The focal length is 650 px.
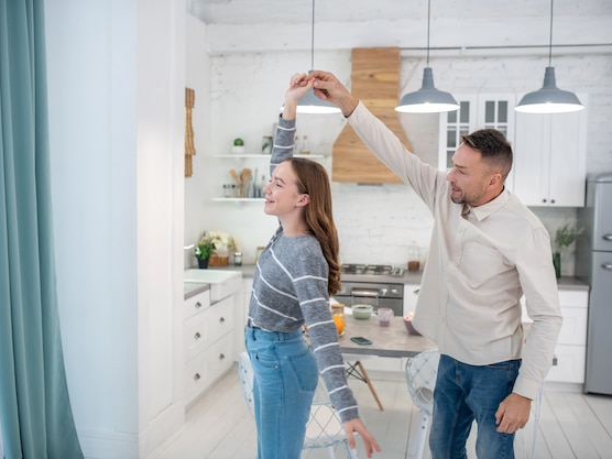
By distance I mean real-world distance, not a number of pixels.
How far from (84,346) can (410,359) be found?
1858mm

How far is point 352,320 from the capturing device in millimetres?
3955

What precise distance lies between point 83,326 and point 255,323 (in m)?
1.96

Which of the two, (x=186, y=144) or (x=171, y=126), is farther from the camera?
(x=186, y=144)

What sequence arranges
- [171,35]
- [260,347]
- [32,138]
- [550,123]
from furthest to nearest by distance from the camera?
[550,123] → [171,35] → [32,138] → [260,347]

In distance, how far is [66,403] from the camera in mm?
3567

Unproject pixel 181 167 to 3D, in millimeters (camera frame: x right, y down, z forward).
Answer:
(-803, -396, 4197)

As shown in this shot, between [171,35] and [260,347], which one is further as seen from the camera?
[171,35]

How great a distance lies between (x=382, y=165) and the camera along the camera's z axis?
226 inches

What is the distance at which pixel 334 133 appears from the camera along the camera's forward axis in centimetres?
621

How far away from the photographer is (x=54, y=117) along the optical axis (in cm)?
368

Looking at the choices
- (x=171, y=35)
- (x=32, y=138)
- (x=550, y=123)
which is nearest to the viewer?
(x=32, y=138)

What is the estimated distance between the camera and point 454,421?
8.32 ft

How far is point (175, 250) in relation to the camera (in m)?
4.14

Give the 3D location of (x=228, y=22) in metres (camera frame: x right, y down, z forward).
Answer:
(-0.74, -1.98, 6.26)

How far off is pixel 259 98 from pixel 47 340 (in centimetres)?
357

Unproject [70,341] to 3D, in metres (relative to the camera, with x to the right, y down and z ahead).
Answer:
(-1.36, 0.65, 3.78)

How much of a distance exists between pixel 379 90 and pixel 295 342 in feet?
13.0

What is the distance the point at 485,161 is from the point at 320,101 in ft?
6.09

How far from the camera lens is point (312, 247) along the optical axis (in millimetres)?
2047

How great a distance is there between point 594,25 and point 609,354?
2.74 metres

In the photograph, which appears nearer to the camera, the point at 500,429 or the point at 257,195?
the point at 500,429

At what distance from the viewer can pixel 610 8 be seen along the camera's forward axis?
5.65 meters
